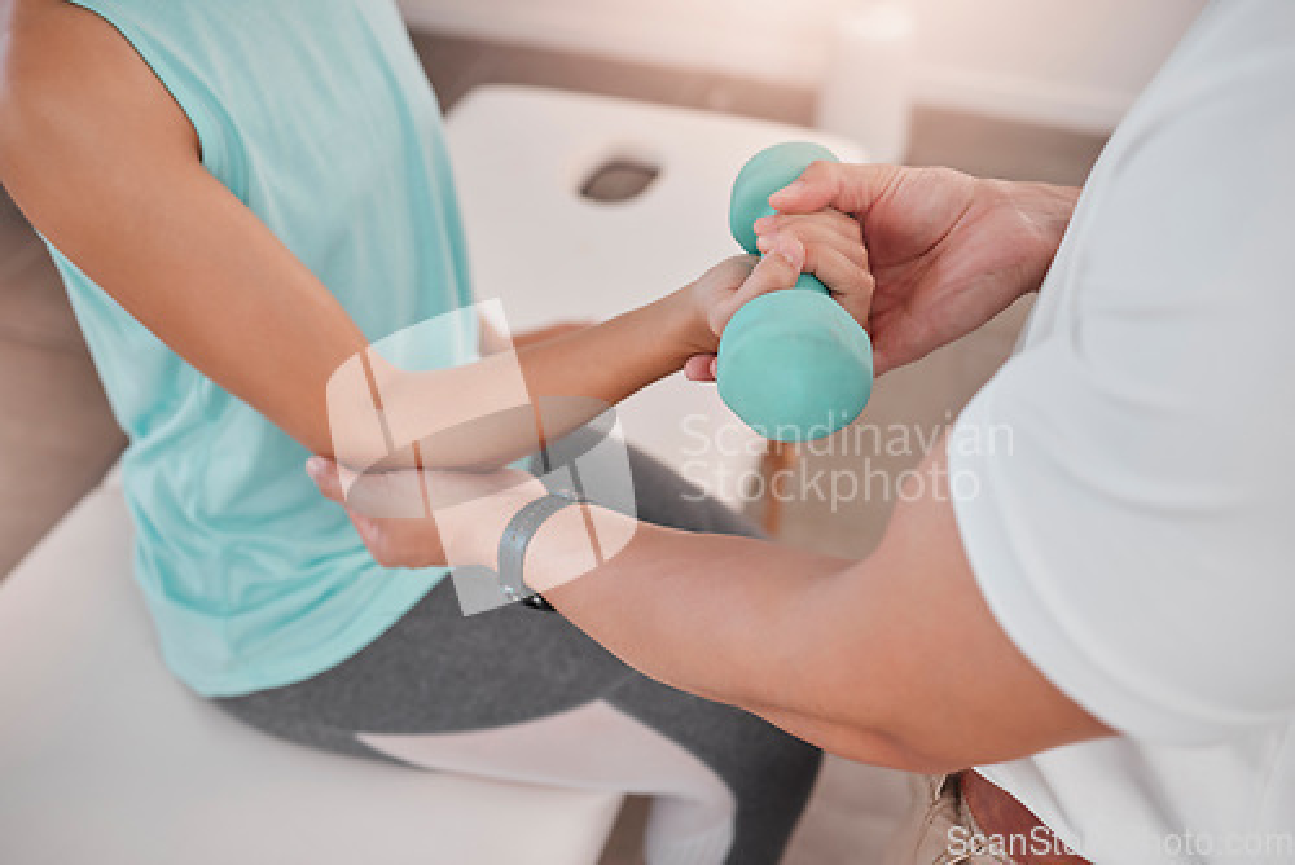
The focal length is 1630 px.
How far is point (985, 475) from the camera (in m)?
0.69
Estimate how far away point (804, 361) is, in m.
0.74
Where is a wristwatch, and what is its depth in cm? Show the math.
Position in the image: (521, 542)
Opposite edges: (511, 599), (550, 493)
Apparent size = sqrt((550 - 511)^2 + (599 - 493)^2) = 113 px
Physical size ≈ 6.3 cm
Distance = focal length * physical size / apparent size = 1630 * 6.3 / 113 = 90.9 cm
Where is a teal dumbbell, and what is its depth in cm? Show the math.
Position in the image: (791, 330)
Opposite edges: (765, 151), (806, 438)
Apparent size = sqrt((806 - 765)^2 + (438 - 151)^2) = 290 px
Physical size ≈ 13.4 cm
Distance = focal length * physical size / apparent size = 1630 * 13.4 / 290 = 75.3 cm
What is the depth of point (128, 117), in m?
0.92
